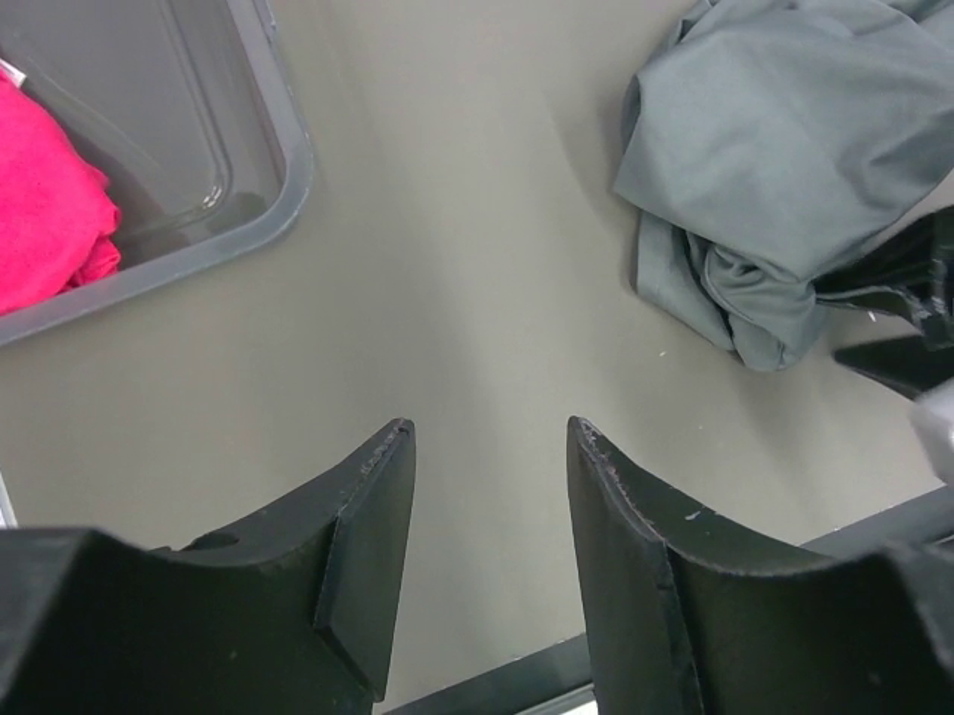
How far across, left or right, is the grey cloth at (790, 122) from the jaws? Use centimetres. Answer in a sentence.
The lateral move that lines the hand up with the grey cloth at (790, 122) is 16.0 centimetres right.
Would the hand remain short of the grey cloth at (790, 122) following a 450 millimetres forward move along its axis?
Nope
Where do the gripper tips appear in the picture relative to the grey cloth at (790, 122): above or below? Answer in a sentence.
In the picture, the gripper tips are below the grey cloth at (790, 122).
